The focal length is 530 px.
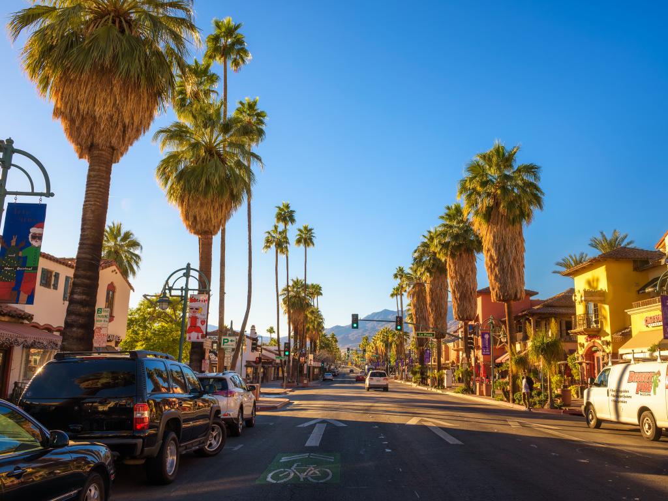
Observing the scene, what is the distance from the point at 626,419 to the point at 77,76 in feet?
62.2

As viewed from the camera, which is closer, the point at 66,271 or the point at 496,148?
the point at 66,271

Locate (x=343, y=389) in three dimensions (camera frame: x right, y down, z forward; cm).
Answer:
(94, 1382, 5244)

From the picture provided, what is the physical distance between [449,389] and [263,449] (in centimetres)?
4030

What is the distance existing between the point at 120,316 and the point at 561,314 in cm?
3775

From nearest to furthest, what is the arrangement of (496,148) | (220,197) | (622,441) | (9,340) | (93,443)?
(93,443) → (622,441) → (9,340) → (220,197) → (496,148)

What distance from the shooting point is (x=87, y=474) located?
5543 mm

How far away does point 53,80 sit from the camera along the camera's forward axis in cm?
1538

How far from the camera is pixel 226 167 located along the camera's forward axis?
24688 mm

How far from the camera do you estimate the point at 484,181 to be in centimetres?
3297

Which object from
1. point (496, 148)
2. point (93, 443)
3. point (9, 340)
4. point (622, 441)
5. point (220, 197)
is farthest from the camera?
point (496, 148)

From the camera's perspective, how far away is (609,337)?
109ft

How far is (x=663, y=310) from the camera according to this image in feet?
73.7

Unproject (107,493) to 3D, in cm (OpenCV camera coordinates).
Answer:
(-260, 278, 605)

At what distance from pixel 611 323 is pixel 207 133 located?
26971 mm

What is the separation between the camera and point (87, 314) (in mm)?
14172

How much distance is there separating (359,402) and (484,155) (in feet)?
57.2

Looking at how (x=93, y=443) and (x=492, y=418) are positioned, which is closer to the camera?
(x=93, y=443)

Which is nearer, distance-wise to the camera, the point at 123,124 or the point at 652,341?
the point at 123,124

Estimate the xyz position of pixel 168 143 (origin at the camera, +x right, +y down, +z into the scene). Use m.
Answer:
(-7.91, -5.10, 25.27)

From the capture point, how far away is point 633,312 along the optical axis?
3059cm

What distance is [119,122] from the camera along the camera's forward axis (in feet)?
51.0

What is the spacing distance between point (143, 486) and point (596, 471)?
25.4 ft
